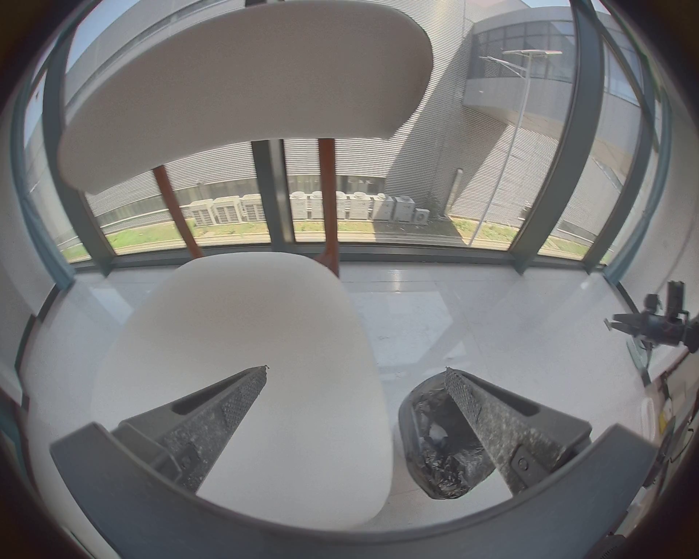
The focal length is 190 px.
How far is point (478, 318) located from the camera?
76.5 centimetres

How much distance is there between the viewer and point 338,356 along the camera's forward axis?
0.637 feet

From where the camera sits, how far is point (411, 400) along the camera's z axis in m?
0.324

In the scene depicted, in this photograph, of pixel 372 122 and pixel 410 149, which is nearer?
pixel 372 122

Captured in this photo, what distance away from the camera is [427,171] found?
74.6cm

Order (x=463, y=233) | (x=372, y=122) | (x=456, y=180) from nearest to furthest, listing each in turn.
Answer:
(x=372, y=122)
(x=456, y=180)
(x=463, y=233)

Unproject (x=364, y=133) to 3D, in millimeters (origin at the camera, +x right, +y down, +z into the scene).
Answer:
(15, -147, 162)

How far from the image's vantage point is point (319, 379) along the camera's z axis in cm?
17.1

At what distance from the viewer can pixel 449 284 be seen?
2.981ft

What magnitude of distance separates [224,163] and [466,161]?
1061mm

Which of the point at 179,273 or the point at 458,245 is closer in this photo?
the point at 179,273

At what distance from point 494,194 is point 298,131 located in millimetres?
1092

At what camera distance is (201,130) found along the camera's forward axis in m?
0.150

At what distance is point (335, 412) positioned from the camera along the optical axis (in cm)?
15.2

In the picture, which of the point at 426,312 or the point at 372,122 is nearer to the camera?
the point at 372,122

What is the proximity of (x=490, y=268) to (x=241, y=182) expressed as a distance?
1.449 meters

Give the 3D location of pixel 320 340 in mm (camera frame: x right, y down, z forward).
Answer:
(-33, 68, 203)

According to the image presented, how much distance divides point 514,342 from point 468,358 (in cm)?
30.6

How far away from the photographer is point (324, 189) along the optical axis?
300 mm

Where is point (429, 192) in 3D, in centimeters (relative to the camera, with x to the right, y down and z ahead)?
(37.8, -41.4, 81.9)

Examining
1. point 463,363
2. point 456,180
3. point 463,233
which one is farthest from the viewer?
point 463,233

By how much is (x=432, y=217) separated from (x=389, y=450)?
0.995 metres

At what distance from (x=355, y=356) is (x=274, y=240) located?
679 millimetres
